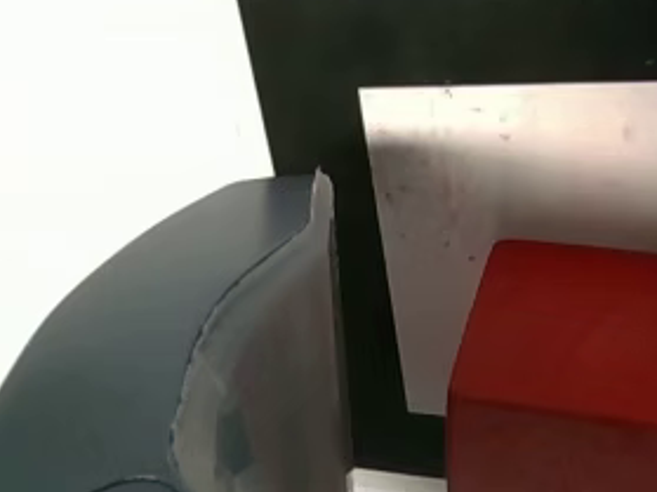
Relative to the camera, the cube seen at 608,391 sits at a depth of 12 cm.
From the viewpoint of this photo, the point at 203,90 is 16 cm away.
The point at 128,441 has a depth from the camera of 8 cm.
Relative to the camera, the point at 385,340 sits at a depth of 18 cm.
